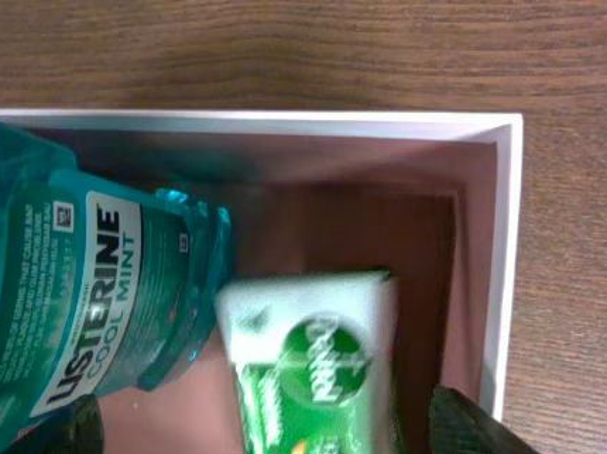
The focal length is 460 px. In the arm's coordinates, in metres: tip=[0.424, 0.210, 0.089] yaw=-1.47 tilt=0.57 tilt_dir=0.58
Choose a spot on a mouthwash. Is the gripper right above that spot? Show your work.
Mouthwash: pixel (14, 279)
Spot straight below the gripper: (303, 367)
Offset right in the image: about -0.038 m
Offset up in the image: about 0.028 m
Image right, in the arm's axes = (cos(yaw), sin(yaw)) = (cos(-1.47), sin(-1.47)) = (0.101, -0.995)
Image up, in the arm's axes = (-sin(yaw), cos(yaw)) = (0.995, 0.101)
Move = offset right * image right + offset up * image up = -0.038 * (0.101, -0.995) + 0.028 * (0.995, 0.101) = (0.024, 0.041) m
Target = tip + move = (0.424, 0.210) + (0.024, 0.041) = (0.448, 0.251) m
Length of the move = sqrt(0.024^2 + 0.041^2) = 0.048 m
Lined up (within 0.02 m)? 0.048 >= 0.02, so no
